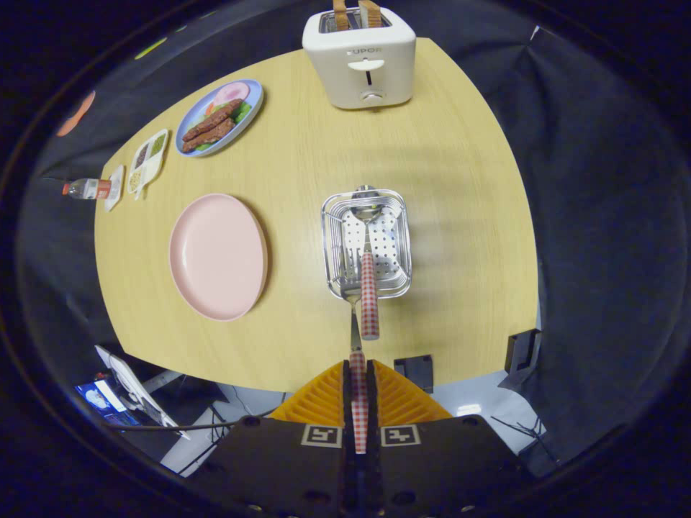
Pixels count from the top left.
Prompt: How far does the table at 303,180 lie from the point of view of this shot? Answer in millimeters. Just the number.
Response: 313

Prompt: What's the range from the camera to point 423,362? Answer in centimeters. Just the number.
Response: 28.5

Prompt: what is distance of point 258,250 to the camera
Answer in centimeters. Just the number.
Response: 31.9

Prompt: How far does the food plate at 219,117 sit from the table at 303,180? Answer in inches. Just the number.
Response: 8.9

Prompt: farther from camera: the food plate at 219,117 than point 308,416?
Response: yes

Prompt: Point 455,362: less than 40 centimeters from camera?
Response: yes

